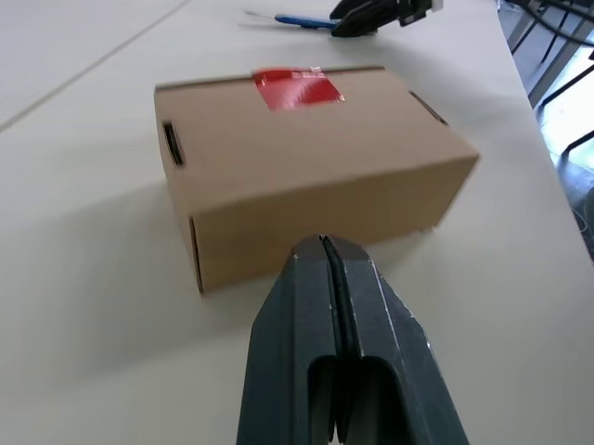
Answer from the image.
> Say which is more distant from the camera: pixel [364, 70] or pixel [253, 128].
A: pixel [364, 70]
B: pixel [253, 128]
A
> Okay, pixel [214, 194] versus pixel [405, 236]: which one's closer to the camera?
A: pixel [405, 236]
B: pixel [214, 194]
B
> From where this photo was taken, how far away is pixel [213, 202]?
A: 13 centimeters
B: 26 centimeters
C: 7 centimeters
A
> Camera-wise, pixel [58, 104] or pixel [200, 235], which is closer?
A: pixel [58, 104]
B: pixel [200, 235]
B
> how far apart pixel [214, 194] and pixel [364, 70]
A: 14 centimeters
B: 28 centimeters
A
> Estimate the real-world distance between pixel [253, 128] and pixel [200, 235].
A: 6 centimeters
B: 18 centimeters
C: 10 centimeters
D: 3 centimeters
A
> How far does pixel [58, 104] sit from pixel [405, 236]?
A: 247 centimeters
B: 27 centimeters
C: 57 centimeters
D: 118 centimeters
B
